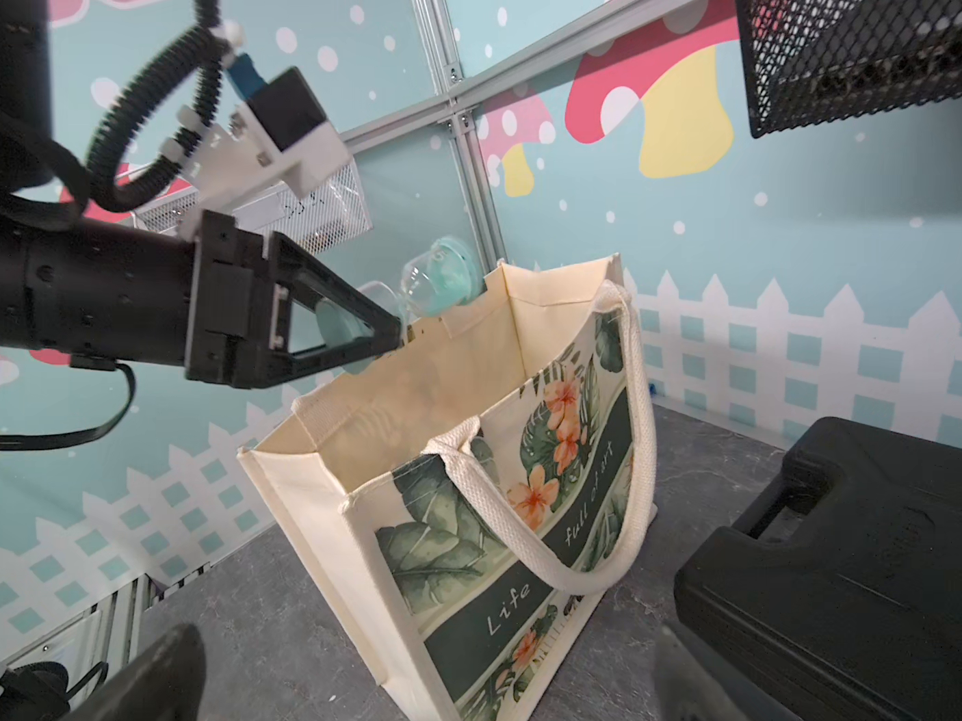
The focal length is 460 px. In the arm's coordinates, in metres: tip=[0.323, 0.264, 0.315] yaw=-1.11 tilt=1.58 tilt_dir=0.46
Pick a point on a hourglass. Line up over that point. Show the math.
Hourglass: at (435, 280)
Going straight down, the gripper lands: below the picture
Offset right in the picture ≈ 0.007 m
Offset up in the picture ≈ 0.235 m
Picture right, in the arm's axes = (cos(yaw), sin(yaw)) = (cos(-1.11), sin(-1.11)) = (0.445, -0.896)
Picture up, in the arm's axes = (-sin(yaw), cos(yaw)) = (0.896, 0.445)
Move = offset right · picture right + offset up · picture up = 0.007 · (0.445, -0.896) + 0.235 · (0.896, 0.445) = (0.214, 0.098) m
New position = tip + move = (0.323, 0.264) + (0.214, 0.098) = (0.537, 0.362) m
Distance to move = √(0.214² + 0.098²) = 0.235 m
Already lined up (within 0.02 m)? 0.235 ≥ 0.02, so no
